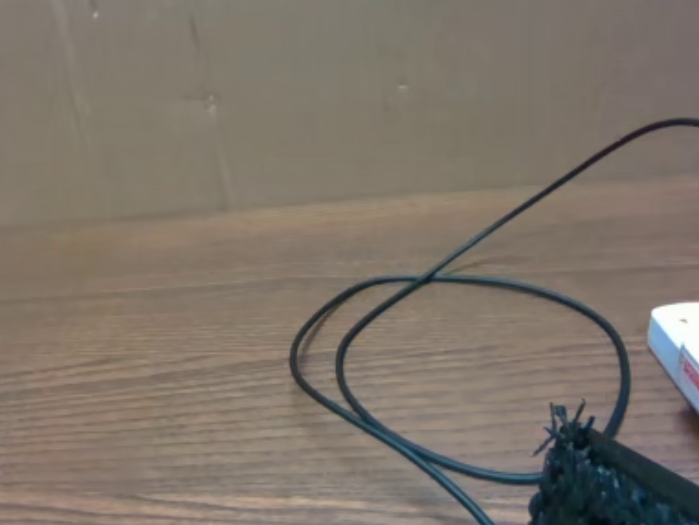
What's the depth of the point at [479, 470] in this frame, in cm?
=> Roughly 31.9cm.
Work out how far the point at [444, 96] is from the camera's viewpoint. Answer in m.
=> Roughly 0.589m.
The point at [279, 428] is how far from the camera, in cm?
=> Roughly 35.4cm.
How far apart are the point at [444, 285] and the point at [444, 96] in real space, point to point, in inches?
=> Roughly 8.4in.
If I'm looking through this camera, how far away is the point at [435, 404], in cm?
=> Roughly 36.3cm.
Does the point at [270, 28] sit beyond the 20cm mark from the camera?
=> Yes.
